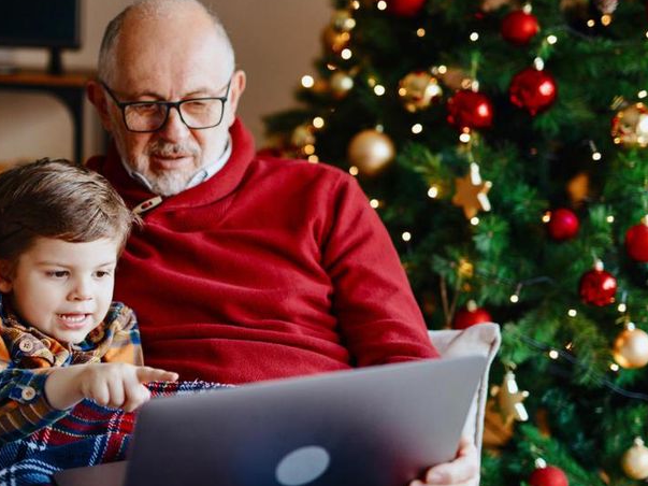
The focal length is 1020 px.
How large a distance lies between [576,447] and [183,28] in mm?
1289

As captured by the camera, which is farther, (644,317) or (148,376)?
(644,317)

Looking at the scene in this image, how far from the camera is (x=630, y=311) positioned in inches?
84.2

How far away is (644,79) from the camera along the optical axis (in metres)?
2.15

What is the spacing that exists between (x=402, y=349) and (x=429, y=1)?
3.08ft

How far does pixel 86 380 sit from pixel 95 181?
0.41 metres

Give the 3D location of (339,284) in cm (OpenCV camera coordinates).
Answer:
(2, 7, 171)

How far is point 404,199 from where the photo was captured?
2.26m

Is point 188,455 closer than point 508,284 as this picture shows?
Yes

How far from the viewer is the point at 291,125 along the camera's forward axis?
105 inches

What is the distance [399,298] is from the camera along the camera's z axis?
169cm

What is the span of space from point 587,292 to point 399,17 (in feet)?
2.44

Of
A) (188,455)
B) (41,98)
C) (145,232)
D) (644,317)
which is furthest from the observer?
(41,98)

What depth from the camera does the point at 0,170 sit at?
320 centimetres

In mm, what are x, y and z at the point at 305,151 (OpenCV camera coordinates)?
(-45, -223, 2485)

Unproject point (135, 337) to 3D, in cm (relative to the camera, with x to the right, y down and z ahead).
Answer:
(-29, 15, 157)

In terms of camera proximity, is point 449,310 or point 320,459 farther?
point 449,310

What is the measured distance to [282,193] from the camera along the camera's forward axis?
179 cm

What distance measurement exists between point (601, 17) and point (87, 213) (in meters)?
1.26

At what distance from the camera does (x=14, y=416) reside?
130 centimetres

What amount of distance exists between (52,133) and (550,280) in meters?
2.30

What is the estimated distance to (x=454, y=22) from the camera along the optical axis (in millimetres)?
2203

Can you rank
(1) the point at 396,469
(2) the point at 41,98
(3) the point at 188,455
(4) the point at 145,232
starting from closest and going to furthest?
1. (3) the point at 188,455
2. (1) the point at 396,469
3. (4) the point at 145,232
4. (2) the point at 41,98
